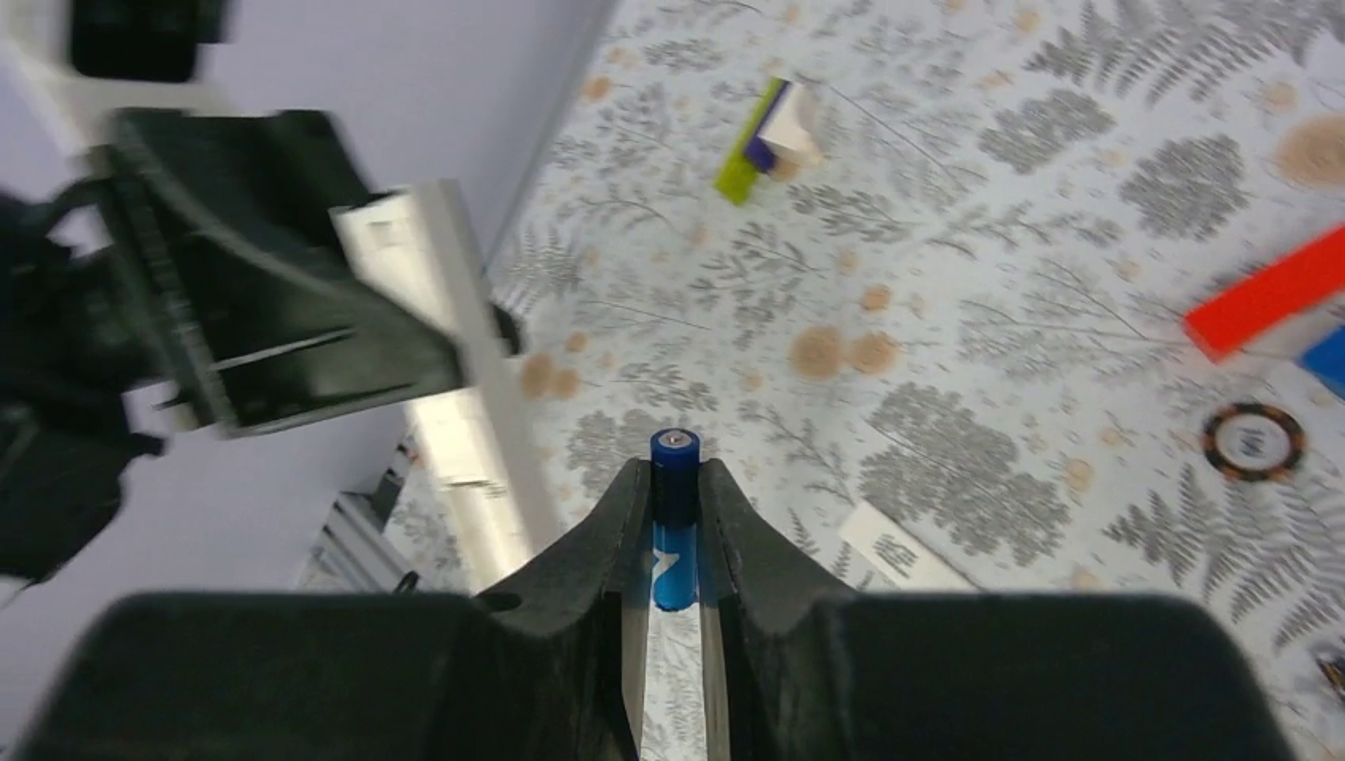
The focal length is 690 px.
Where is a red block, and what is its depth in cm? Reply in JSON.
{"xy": [1301, 281], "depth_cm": 31.9}
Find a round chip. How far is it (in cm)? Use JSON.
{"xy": [1253, 443], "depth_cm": 33.2}
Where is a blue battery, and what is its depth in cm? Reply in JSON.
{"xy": [674, 444], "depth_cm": 14.4}
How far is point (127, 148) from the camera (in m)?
0.19
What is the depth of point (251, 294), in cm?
21.3
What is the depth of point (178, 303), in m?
0.20
